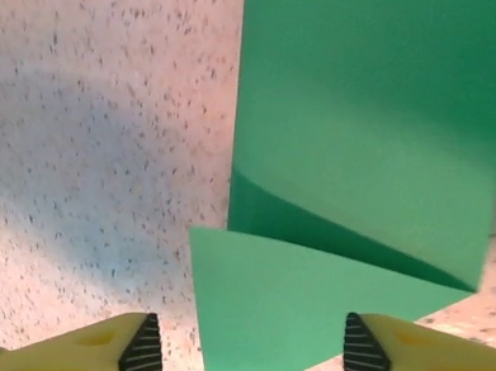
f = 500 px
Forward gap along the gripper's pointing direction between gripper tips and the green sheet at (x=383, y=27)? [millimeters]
About 87 mm.
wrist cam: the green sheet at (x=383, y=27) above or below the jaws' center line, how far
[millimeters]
39 mm up in the wrist view.
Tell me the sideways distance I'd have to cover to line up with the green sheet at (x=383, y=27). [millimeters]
Just about 41 mm to the right.
